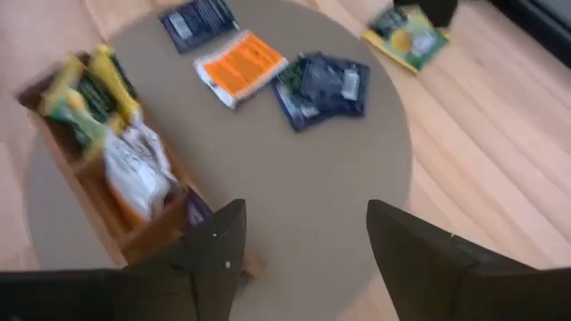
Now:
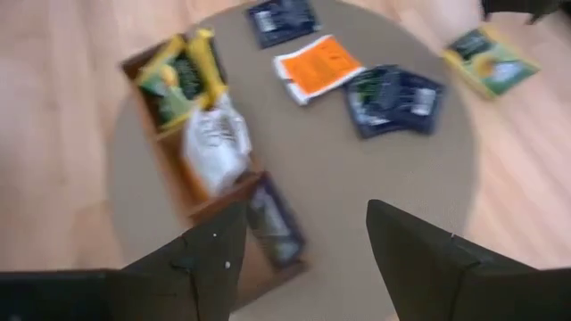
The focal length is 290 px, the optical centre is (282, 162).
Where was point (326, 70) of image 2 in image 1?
[249, 68]
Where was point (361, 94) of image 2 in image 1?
[289, 87]
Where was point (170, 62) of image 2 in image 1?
[74, 86]
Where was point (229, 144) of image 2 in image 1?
[149, 164]
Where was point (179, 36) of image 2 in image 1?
[76, 57]
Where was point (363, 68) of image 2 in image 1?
[285, 60]
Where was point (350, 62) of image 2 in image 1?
[271, 56]
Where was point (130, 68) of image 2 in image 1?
[27, 99]
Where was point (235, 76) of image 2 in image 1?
[156, 88]
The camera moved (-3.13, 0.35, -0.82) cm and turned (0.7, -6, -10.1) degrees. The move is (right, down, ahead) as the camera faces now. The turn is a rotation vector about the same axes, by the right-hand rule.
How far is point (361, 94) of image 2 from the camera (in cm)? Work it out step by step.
Same point in image 1: (289, 87)
Lens distortion: small
Without the rotation = (289, 87) rotated by (-0.7, 6, 10.1) degrees = (332, 95)
Shift in x = 332 - 361 = -29 px
Pixels from centre = 332 - 282 = 50 px
Depth = (focal length × move right - pixels from centre × move ahead) / shift = (290 × (-3.13) - 50 × (-0.82)) / (-29) = (-907.7 - (-41)) / (-29) = -866.7 / (-29) = 29.9 cm
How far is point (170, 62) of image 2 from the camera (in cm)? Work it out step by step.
Same point in image 1: (74, 86)
Lens distortion: small
Without the rotation = (74, 86) rotated by (-0.7, 6, 10.1) degrees = (132, 64)
Shift in x = 132 - 170 = -38 px
Pixels from centre = 132 - 282 = -150 px
Depth = (focal length × move right - pixels from centre × move ahead) / shift = (290 × (-3.13) - (-150) × (-0.82)) / (-38) = (-907.7 - 123) / (-38) = -1030.7 / (-38) = 27.1 cm
